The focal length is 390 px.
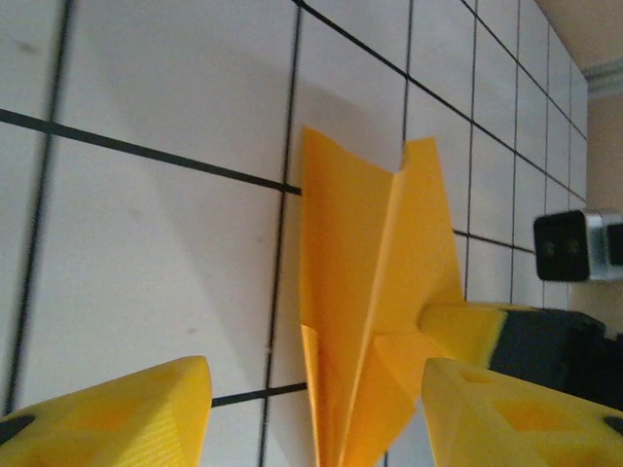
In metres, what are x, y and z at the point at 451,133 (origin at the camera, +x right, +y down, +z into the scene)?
(0.114, -0.082, 0.310)

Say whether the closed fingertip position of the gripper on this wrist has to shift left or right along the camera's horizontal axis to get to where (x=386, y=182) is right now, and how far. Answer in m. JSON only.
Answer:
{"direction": "right", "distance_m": 0.032}

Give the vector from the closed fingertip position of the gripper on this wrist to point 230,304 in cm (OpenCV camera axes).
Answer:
(-3.7, -0.4, 7.8)

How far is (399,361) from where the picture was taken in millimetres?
198

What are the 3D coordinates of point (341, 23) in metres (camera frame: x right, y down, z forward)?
(0.018, -0.124, 0.224)

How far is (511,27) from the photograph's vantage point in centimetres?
40.2

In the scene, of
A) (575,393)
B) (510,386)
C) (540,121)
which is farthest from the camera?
(540,121)

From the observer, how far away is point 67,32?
131mm

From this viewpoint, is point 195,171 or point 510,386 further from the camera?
point 195,171

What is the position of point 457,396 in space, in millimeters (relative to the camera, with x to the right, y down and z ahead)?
(28, 30, 72)

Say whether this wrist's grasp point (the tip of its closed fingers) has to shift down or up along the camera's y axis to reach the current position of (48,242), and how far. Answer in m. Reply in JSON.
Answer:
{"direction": "up", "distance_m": 0.032}

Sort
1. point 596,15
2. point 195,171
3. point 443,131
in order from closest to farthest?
point 195,171 < point 443,131 < point 596,15

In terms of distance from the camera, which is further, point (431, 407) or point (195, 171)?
point (195, 171)

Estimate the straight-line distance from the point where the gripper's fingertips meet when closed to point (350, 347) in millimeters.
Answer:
93

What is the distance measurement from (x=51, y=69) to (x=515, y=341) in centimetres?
21.8

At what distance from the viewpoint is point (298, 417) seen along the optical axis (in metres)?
0.197

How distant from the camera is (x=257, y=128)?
0.601 feet

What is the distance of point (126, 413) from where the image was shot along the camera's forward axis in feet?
0.231

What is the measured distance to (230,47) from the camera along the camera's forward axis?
0.174 m

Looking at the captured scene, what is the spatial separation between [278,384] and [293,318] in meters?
0.033

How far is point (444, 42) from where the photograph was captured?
0.306 meters

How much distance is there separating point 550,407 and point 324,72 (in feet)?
0.635

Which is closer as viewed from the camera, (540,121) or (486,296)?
(486,296)

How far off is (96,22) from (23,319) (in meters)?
0.105

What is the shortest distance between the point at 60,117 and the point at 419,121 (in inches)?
8.88

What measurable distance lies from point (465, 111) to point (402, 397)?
0.245 m

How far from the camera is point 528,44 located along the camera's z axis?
1.427 ft
